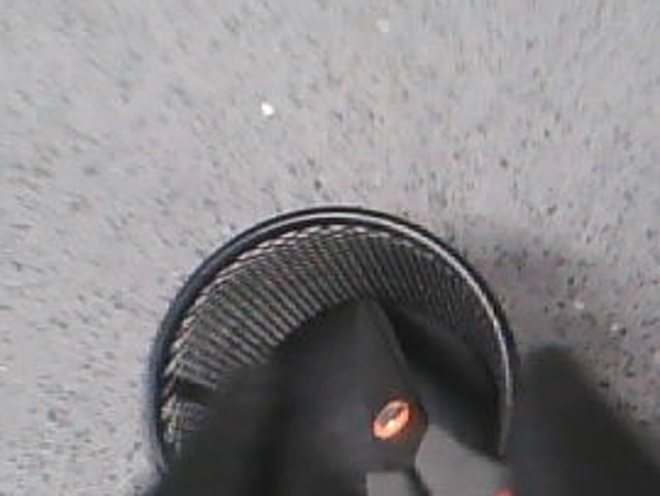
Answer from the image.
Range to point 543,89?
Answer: 39.5cm
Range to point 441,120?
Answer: 39.8cm
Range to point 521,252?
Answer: 38.2cm
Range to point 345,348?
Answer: 31.3cm
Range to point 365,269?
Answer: 31.0cm
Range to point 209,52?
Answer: 41.8cm
